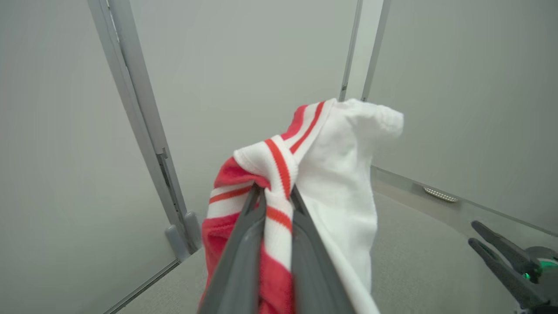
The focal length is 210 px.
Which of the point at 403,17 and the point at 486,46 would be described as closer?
the point at 486,46

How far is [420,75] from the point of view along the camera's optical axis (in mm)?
697

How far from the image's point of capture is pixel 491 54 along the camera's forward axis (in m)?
0.582

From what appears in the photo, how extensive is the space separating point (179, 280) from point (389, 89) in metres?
0.874

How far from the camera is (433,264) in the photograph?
1.534ft

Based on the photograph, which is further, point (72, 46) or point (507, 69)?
point (507, 69)

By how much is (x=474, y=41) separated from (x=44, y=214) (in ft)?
3.651

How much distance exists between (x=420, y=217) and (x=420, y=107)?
0.396 metres

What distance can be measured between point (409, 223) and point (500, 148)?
1.351 feet

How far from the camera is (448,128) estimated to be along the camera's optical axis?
0.708m

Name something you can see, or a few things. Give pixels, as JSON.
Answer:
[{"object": "garment", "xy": [331, 174]}]

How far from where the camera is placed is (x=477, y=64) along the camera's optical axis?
23.94 inches

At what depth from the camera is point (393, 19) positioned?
0.697 metres

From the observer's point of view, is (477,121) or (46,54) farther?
(477,121)

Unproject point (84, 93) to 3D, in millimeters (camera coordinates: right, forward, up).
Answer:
(-316, 332, 120)

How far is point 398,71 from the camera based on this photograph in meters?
0.742

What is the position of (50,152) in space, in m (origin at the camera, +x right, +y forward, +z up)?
(-0.373, 0.329, 0.023)

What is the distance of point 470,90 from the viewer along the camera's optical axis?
63.6 centimetres
